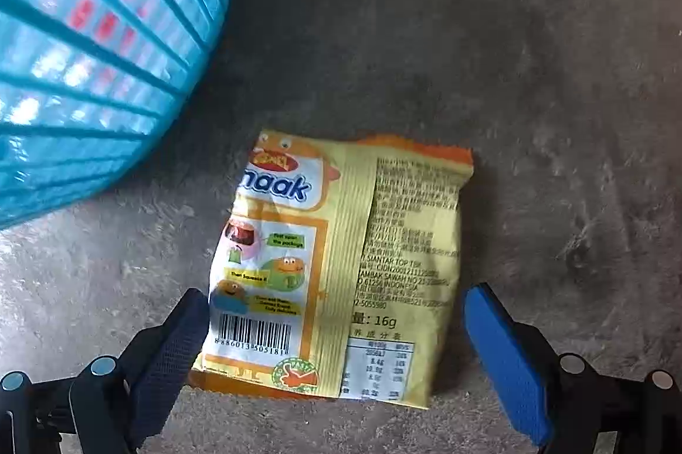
6 cm of clearance, enough for the wrapper @ (x=338, y=266)? Answer yes or no.
no
Tell me how far into the scene the wrapper @ (x=338, y=266) sits, measured from the camera.
~11.7 cm
